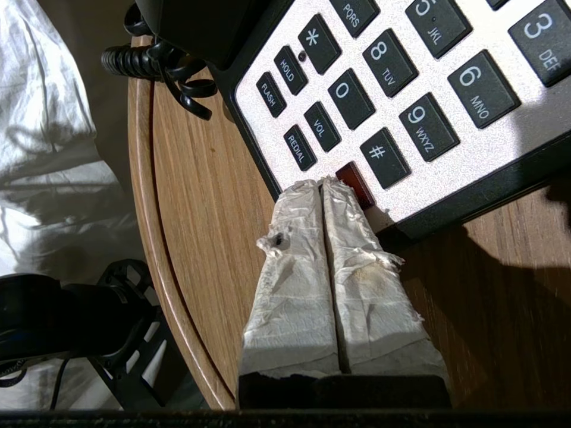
What is the distance between the camera and the red button at column 354, row 181?
(A) 12cm
(B) 5cm
Answer: A
Ranking the hash key at column 383, row 158 and the handset at column 190, row 24 by distance from the camera, which comes out farther?
(A) the handset
(B) the hash key
Answer: A
Find the depth of point column 165, row 138.
(A) 16cm
(B) 24cm
Answer: B
Point column 275, row 94 — depth?
(A) 13cm
(B) 23cm
Answer: A
What's the length of the vector from point column 212, row 355 to the hash key at column 383, row 158?
(A) 12cm
(B) 18cm
Answer: B
Checking: how far is point column 458, row 383 from my camera right now?
(A) 23cm
(B) 15cm
Answer: B
What distance separates point column 25, row 112 from the camera?
(A) 38cm
(B) 23cm
Answer: A
